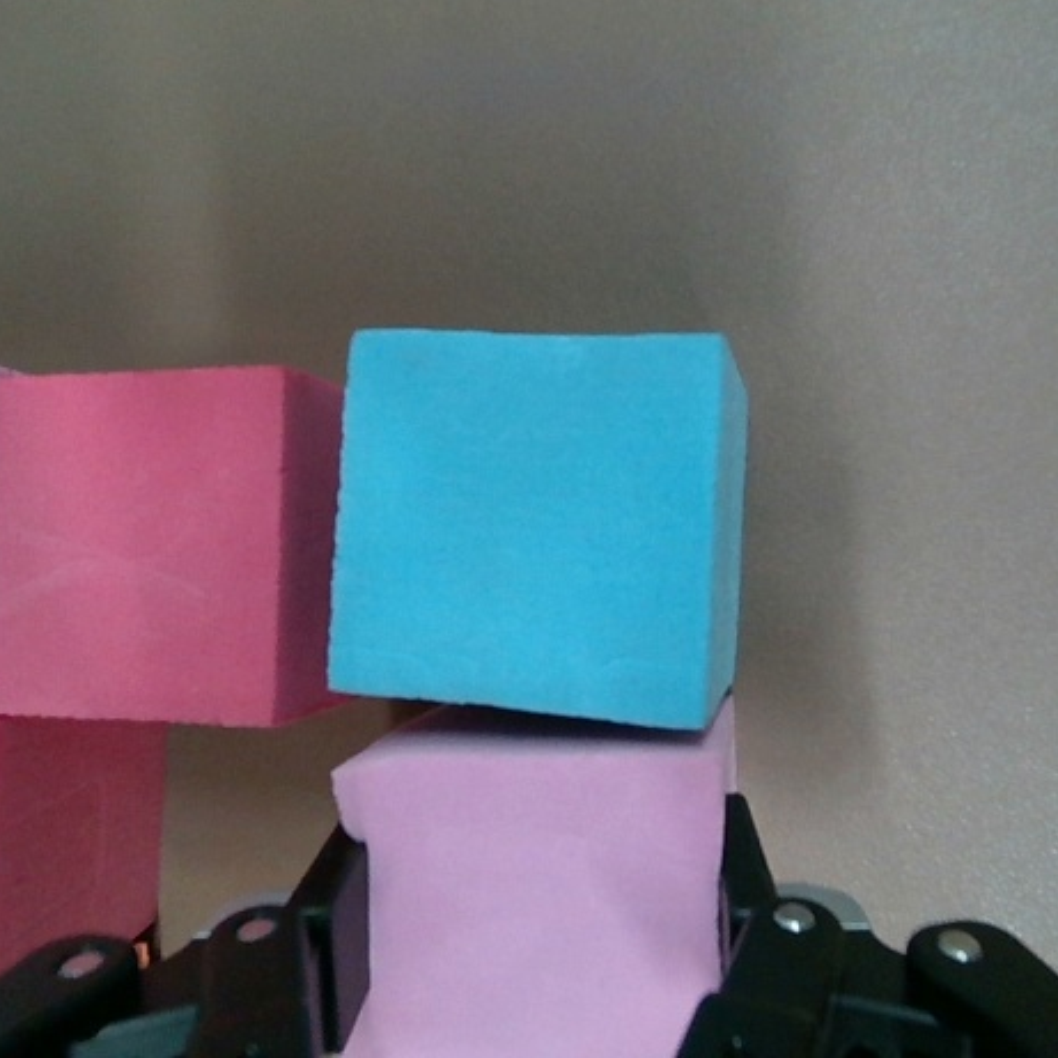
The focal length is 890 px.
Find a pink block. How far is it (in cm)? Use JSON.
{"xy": [545, 850], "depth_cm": 12.9}
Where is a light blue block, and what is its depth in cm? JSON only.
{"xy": [540, 485], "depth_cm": 13.6}
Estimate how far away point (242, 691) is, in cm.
14.3
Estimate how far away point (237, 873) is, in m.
0.206
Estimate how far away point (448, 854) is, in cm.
13.1
